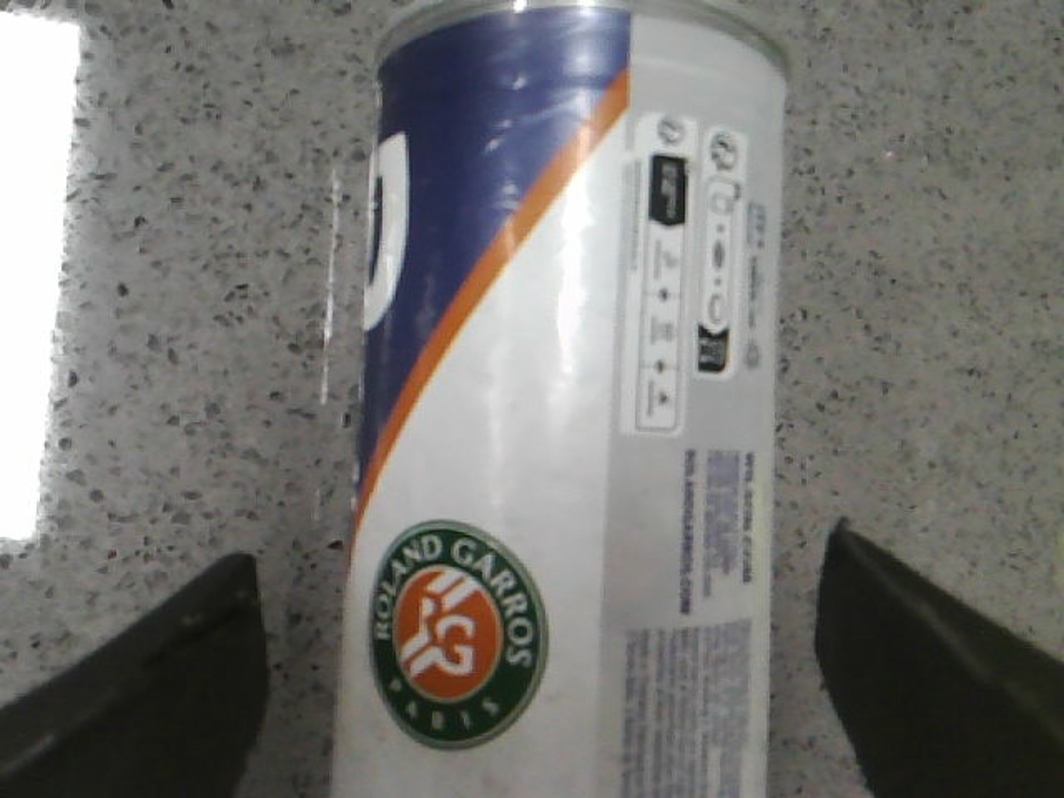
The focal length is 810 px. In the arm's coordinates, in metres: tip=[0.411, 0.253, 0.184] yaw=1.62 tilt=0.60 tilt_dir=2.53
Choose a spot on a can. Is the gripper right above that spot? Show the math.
Can: at (556, 605)
Spot straight below the gripper: (543, 603)
Error right in the image ~ -0.005 m
Error up in the image ~ 0.002 m
Image right, in the arm's axes = (cos(yaw), sin(yaw)) = (cos(1.62), sin(1.62)) = (-0.049, 0.999)
Image up, in the arm's axes = (-sin(yaw), cos(yaw)) = (-0.999, -0.049)
Move = error right * image right + error up * image up = -0.005 * (-0.049, 0.999) + 0.002 * (-0.999, -0.049) = (-0.002, -0.005) m
New position = tip + move = (0.411, 0.253) + (-0.002, -0.005) = (0.409, 0.248) m
Distance to move = sqrt((-0.002)**2 + (-0.005)**2) = 0.005 m
Lined up (within 0.02 m)? 0.005 < 0.02, so yes
